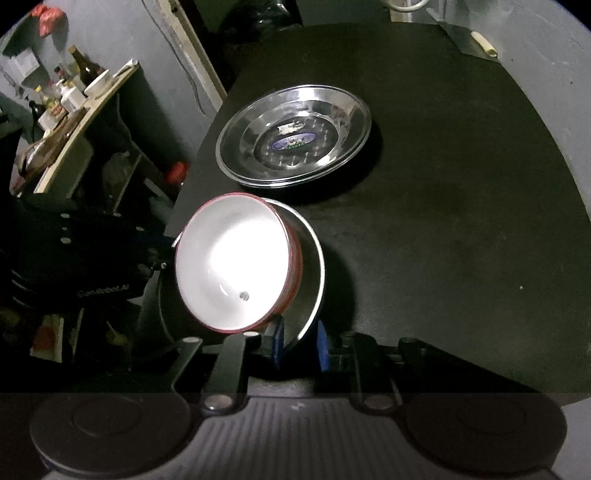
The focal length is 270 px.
dist the steel bowl near column 312, row 266 to the spot at pixel column 149, row 328 in m?
0.179
For this image, determine the depth of the steel bowl near column 312, row 266. Report lengths in m.
0.161
How much further away from here is the spot at pixel column 78, row 148 than the spot at pixel column 267, row 276 in m?
0.531
